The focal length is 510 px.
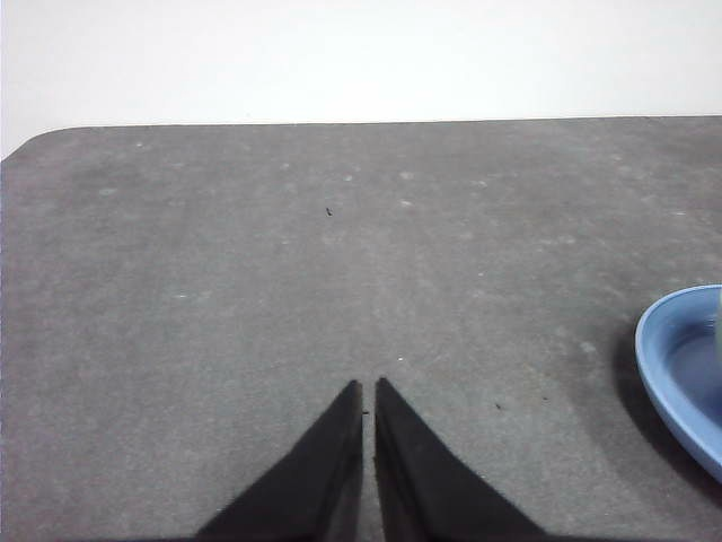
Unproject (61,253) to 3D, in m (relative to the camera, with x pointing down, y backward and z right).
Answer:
(-0.014, -0.402, -0.240)

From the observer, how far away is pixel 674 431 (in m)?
0.250

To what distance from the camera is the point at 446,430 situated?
26.6 centimetres

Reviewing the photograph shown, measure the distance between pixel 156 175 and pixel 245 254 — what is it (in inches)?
7.83

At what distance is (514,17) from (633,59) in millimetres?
195

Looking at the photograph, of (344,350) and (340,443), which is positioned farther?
(344,350)

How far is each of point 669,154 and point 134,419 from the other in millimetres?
660

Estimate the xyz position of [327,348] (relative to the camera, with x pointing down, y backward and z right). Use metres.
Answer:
(0.048, -0.317, -0.026)

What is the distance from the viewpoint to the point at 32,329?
1.067 ft

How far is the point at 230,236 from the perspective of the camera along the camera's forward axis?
43.3 cm

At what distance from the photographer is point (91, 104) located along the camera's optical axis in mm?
653

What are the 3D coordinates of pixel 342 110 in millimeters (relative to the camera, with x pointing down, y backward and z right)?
(-222, -706, -37)

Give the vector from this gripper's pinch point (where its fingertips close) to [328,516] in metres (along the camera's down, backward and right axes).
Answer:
(0.008, 0.045, -0.007)

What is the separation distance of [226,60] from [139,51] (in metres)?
0.103

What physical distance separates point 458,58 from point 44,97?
1.744 feet

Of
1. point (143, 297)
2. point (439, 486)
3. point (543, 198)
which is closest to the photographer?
point (439, 486)

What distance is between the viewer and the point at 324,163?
0.583 meters

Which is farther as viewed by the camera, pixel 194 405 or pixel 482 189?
pixel 482 189

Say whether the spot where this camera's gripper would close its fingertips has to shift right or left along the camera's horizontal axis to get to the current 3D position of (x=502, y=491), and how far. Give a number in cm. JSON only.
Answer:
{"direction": "right", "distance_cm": 6.0}

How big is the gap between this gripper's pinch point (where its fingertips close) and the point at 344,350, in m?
0.194

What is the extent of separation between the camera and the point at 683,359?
1.026 feet

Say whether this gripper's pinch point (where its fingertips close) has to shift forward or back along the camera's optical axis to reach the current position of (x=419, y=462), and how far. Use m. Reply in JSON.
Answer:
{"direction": "back", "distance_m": 0.039}

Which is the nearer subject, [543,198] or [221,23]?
[543,198]

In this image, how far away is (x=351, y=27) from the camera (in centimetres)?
65.1

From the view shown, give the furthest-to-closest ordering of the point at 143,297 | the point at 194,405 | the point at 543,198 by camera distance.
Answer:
the point at 543,198, the point at 143,297, the point at 194,405

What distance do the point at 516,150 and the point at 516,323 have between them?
353 mm

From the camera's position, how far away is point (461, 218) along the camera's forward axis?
474 millimetres
